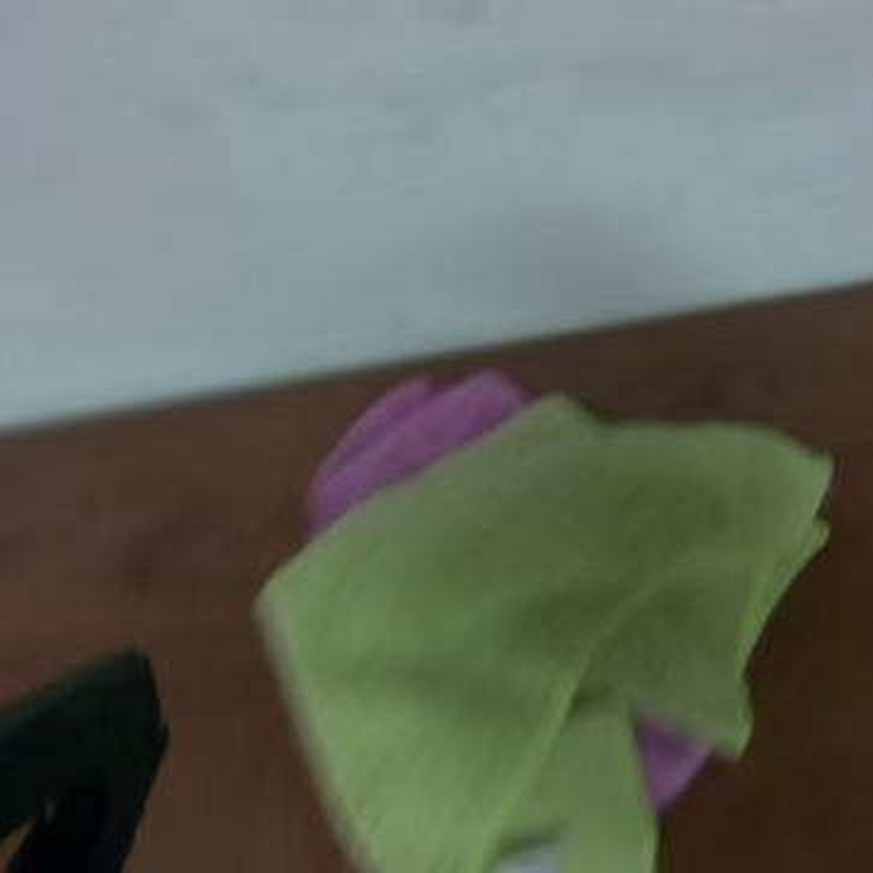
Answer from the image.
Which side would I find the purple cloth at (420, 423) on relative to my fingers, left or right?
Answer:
left
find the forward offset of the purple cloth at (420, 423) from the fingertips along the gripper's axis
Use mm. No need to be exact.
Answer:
264 millimetres
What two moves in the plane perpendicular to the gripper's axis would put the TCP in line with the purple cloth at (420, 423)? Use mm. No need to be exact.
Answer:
54 millimetres left, 77 millimetres down
